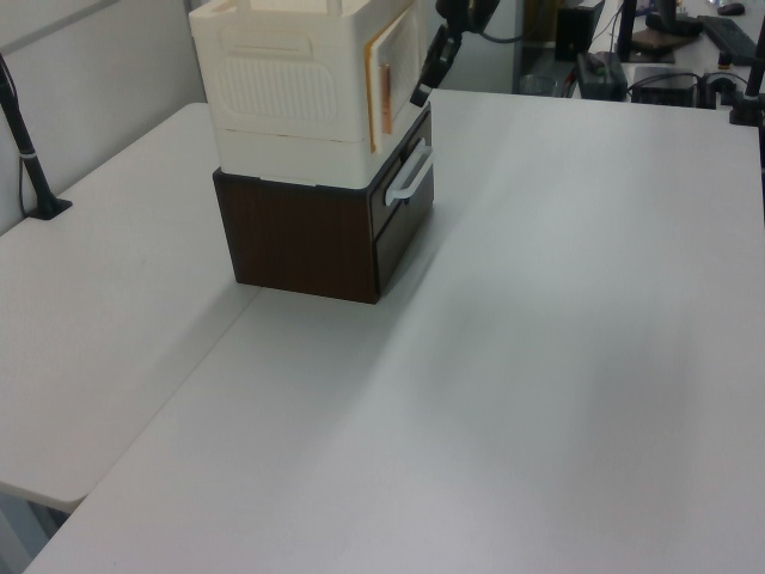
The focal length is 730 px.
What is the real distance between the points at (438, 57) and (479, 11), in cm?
7.9
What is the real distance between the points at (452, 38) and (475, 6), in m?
0.051
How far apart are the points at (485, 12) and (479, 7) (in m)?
0.014
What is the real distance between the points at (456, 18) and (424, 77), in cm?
8.7
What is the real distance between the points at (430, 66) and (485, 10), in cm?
9.9
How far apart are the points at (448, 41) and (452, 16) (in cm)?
3.2
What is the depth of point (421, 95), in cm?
103.7
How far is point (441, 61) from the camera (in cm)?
96.3
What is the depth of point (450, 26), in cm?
96.3
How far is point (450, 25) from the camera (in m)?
0.968
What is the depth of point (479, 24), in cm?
96.2
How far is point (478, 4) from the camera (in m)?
0.938
